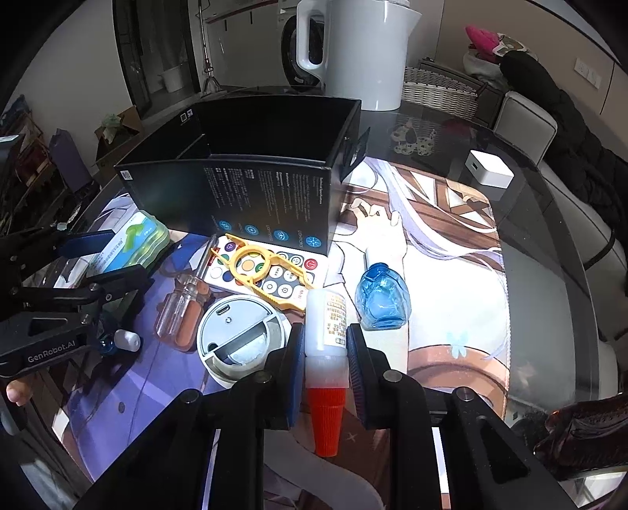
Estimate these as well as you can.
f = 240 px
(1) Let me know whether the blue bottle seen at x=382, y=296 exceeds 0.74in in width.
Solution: yes
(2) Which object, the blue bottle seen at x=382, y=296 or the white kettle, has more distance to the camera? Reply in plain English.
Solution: My answer is the white kettle.
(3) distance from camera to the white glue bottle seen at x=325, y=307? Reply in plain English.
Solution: It's 5in away.
